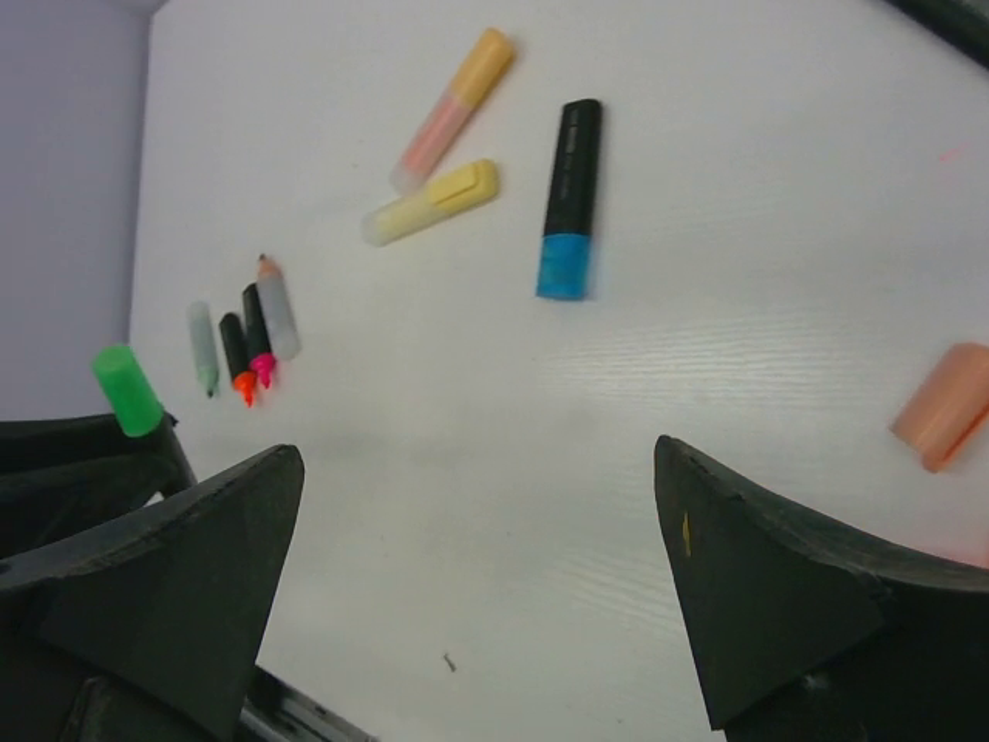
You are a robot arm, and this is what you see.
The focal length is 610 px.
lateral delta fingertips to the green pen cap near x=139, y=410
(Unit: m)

Estimate: 0.143 m left.

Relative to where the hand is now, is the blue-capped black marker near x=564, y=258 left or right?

Looks like right.

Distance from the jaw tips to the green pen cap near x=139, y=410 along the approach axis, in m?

Close to 0.070 m.

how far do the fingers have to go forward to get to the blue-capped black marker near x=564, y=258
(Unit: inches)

6.5 in forward.

